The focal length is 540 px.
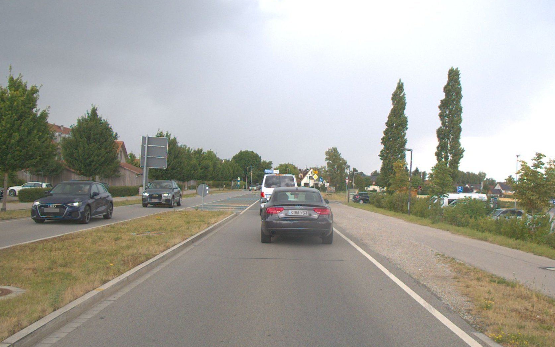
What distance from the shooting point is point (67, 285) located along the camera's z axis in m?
7.04

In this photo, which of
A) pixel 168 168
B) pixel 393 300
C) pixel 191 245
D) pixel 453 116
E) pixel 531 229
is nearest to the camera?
pixel 393 300

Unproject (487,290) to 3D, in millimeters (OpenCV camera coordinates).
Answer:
(3240, 1720, 8280)

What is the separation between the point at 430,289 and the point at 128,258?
5.28m

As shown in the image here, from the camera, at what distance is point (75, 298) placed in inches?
250

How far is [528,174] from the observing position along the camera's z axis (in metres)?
27.3

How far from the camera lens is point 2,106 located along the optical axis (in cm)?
2702

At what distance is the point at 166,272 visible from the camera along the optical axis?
8860 millimetres

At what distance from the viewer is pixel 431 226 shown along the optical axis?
82.9 ft

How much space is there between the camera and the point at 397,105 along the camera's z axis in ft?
231

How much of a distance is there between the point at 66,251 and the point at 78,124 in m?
32.4

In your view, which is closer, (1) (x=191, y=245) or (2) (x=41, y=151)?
(1) (x=191, y=245)

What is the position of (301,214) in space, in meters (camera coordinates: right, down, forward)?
(0.57, 0.93, 12.64)

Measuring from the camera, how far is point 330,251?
1218 centimetres

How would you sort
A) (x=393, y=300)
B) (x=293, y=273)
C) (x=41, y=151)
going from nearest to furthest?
(x=393, y=300) < (x=293, y=273) < (x=41, y=151)

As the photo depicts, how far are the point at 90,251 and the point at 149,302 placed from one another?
15.0ft

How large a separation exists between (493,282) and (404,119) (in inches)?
2465

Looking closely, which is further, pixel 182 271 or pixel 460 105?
pixel 460 105

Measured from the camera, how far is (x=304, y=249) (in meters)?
12.7

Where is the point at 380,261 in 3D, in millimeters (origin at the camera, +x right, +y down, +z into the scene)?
(2063, 1670, 10711)

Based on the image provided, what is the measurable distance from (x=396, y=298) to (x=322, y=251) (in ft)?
16.2

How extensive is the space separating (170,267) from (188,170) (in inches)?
2595
